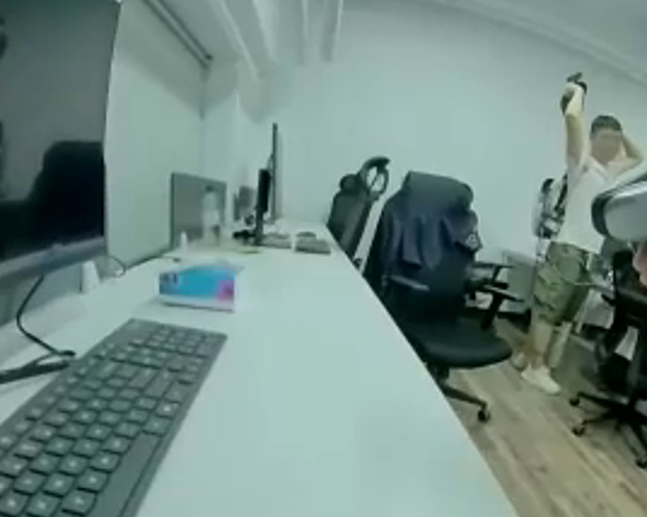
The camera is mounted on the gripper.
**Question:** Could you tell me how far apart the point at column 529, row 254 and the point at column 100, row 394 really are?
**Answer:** 396 cm

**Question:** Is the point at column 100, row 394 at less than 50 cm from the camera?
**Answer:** yes

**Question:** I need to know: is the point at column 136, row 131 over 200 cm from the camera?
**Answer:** no

